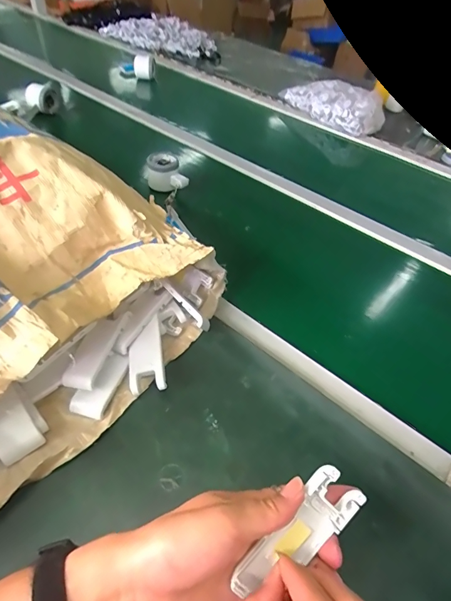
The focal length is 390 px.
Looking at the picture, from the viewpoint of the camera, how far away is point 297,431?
0.407 meters

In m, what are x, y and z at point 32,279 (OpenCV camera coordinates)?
(-0.194, -0.021, 0.388)

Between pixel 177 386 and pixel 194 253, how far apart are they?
153 millimetres

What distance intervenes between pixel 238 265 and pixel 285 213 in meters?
0.117

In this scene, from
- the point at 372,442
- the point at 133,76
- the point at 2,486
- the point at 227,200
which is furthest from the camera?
the point at 133,76

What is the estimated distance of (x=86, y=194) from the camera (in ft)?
1.277

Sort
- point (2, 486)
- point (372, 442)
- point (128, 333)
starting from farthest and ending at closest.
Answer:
point (128, 333), point (372, 442), point (2, 486)

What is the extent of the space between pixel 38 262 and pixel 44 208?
2.13 inches

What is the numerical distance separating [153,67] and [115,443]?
1207 mm

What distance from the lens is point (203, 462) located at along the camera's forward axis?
1.253 feet

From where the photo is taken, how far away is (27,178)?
380 mm

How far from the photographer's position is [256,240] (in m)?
0.670

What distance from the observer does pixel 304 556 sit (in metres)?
0.272

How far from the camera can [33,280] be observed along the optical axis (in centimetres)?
38.8

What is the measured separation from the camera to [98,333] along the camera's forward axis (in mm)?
443

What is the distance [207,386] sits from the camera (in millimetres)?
439

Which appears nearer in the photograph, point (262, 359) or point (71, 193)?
point (71, 193)

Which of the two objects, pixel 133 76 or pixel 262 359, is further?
pixel 133 76

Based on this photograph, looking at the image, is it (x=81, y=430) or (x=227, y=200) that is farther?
(x=227, y=200)

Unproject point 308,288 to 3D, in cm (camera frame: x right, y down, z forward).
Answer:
(14.2, -2.1, 65.8)

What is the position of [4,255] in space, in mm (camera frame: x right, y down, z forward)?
(-214, -43, 373)

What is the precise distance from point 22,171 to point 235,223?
0.377 metres

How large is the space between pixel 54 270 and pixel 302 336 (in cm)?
42.6
